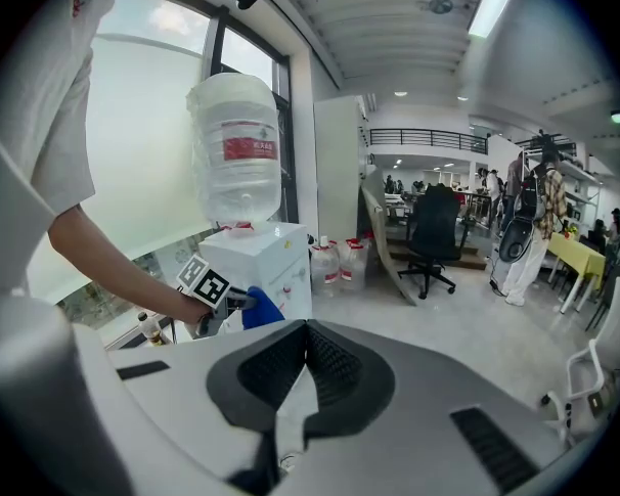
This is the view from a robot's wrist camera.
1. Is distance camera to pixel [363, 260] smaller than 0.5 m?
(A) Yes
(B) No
B
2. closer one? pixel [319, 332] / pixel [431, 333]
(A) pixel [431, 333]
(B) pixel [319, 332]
B
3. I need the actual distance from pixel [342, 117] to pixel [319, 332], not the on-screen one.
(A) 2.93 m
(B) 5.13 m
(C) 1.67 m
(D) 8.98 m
C
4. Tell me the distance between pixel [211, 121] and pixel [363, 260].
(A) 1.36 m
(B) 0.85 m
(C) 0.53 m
A
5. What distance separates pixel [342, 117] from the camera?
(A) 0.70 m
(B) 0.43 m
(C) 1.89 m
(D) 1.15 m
D
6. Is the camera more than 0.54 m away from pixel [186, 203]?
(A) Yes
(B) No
A
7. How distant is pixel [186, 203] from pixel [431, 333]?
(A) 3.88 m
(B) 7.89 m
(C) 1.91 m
C
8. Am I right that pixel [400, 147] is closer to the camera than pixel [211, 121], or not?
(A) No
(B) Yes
A
